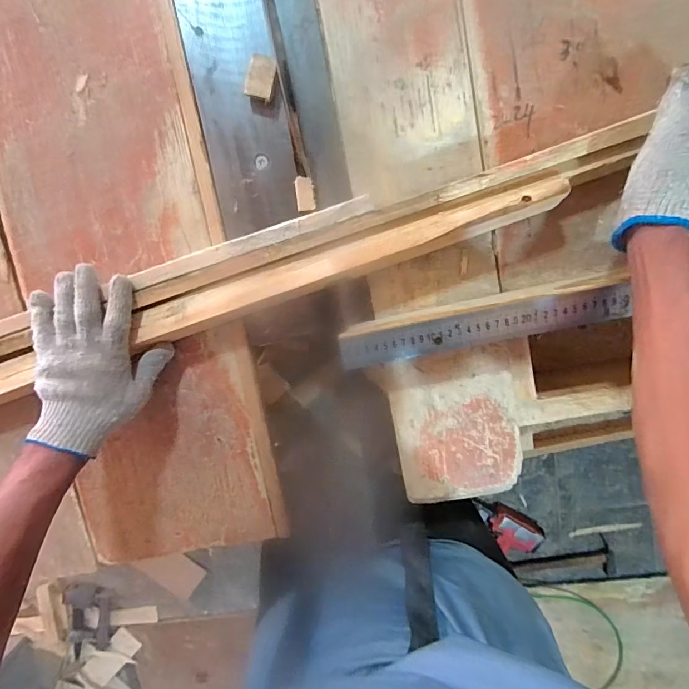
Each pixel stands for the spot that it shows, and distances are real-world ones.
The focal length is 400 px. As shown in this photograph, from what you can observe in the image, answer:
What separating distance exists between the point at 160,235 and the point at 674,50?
23.32 inches

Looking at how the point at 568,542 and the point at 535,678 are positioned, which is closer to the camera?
the point at 535,678

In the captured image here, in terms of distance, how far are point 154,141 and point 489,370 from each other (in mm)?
467

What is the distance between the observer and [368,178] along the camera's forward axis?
447 millimetres

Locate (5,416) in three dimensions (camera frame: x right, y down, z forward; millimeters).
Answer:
(-439, 91, 508)

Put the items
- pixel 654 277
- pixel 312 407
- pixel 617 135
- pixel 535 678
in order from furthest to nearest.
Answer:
1. pixel 312 407
2. pixel 617 135
3. pixel 654 277
4. pixel 535 678

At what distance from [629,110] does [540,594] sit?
150.7cm

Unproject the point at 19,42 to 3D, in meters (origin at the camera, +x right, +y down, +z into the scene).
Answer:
(-0.364, -0.338, 0.420)

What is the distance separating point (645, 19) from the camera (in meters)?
0.411

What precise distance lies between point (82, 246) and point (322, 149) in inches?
12.01

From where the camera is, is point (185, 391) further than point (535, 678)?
Yes

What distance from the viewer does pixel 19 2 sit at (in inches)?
16.15

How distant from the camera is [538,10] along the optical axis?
41.0 centimetres

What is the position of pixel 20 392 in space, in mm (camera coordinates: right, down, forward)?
(-389, 56, 470)

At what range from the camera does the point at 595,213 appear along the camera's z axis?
0.450m

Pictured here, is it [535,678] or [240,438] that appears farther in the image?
[240,438]

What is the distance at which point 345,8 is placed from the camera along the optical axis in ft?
1.366

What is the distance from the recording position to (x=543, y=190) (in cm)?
39.9

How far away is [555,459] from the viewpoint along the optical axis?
1333 millimetres

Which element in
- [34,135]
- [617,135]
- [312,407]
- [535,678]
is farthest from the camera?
[312,407]

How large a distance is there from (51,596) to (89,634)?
198 mm

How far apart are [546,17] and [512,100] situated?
8.8 centimetres

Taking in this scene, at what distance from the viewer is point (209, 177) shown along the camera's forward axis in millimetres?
445
